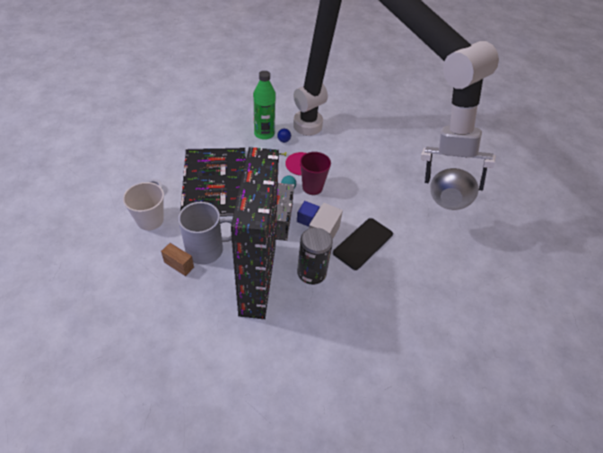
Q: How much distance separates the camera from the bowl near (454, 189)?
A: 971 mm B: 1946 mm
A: A
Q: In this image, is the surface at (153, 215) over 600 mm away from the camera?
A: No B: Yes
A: B
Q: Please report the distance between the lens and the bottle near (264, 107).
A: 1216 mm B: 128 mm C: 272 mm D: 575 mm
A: A
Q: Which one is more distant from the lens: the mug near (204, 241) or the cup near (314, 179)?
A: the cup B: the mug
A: A
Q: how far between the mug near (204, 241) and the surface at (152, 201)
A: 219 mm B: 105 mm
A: A
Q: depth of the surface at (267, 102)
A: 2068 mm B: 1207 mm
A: B
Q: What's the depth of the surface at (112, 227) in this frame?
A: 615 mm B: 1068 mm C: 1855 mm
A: B
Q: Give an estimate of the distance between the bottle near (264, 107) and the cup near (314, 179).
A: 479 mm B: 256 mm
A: B
